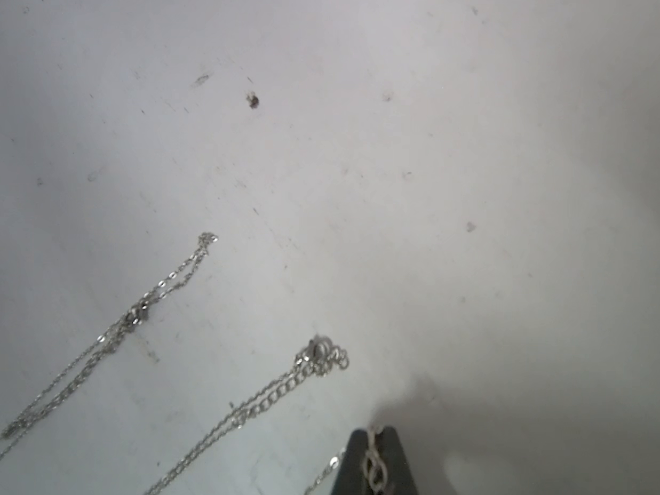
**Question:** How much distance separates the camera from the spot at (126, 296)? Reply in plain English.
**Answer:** The camera sees the spot at (126, 296) at a depth of 12.9 centimeters.

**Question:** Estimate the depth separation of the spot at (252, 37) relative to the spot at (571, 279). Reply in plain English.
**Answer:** Compared with the spot at (571, 279), the spot at (252, 37) is farther from the lens by 4.8 centimeters.

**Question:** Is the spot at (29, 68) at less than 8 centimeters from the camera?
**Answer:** no

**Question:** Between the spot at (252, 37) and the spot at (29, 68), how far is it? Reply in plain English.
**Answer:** The actual distance between the spot at (29, 68) and the spot at (252, 37) is close to 9.9 centimeters.

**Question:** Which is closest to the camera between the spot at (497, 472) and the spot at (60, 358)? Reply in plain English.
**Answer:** Between the spot at (497, 472) and the spot at (60, 358), the lens is nearest to the spot at (497, 472).

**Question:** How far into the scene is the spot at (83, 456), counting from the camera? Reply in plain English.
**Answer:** From the viewpoint of this photo, the spot at (83, 456) is 11.9 centimeters away.

